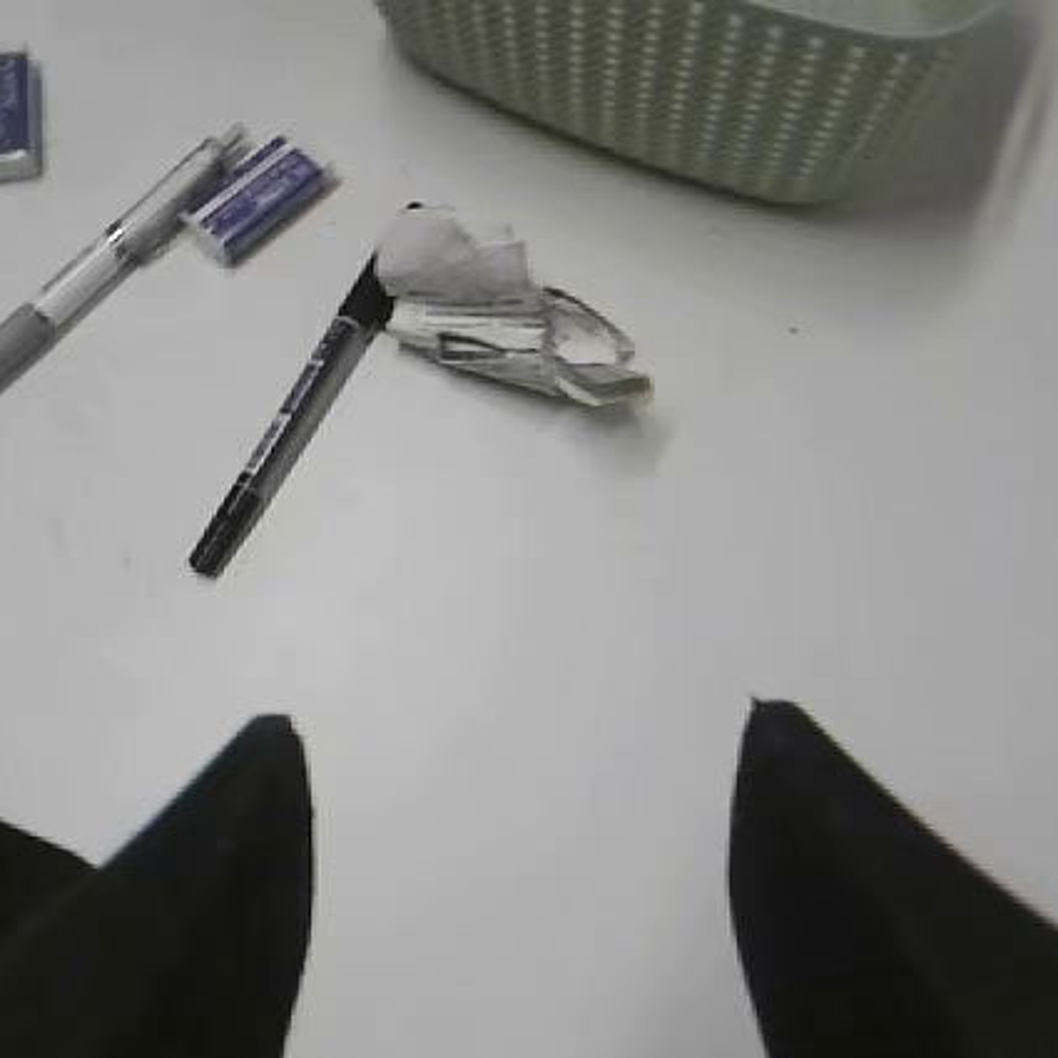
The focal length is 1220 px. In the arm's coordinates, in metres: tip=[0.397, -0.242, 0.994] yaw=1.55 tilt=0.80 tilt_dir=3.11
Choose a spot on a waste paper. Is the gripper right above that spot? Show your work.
Waste paper: at (499, 314)
Where the gripper would land: (509, 943)
Gap right in the image ≈ -0.002 m
Gap up in the image ≈ 0.175 m
Image right, in the arm's axes = (cos(yaw), sin(yaw)) = (cos(1.55), sin(1.55)) = (0.021, 1.000)
Image up, in the arm's axes = (-sin(yaw), cos(yaw)) = (-1.000, 0.021)
Move = gap right × image right + gap up × image up = -0.002 × (0.021, 1.000) + 0.175 × (-1.000, 0.021) = (-0.175, 0.002) m
Goal = tip + move = (0.397, -0.242) + (-0.175, 0.002) = (0.222, -0.240) m
Length of the move = √((-0.175)² + 0.002²) = 0.175 m
Lined up (within 0.02 m)? 0.175 ≥ 0.02, so no
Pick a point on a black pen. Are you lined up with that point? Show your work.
Black pen: at (280, 424)
Where the gripper would land: (509, 943)
Gap right in the image ≈ -0.065 m
Gap up in the image ≈ 0.143 m
Image right, in the arm's axes = (cos(yaw), sin(yaw)) = (cos(1.55), sin(1.55)) = (0.021, 1.000)
Image up, in the arm's axes = (-sin(yaw), cos(yaw)) = (-1.000, 0.021)
Move = gap right × image right + gap up × image up = -0.065 × (0.021, 1.000) + 0.143 × (-1.000, 0.021) = (-0.144, -0.062) m
Goal = tip + move = (0.397, -0.242) + (-0.144, -0.062) = (0.253, -0.304) m
Length of the move = √((-0.144)² + (-0.062)²) = 0.157 m
Lined up (within 0.02 m)? 0.157 ≥ 0.02, so no
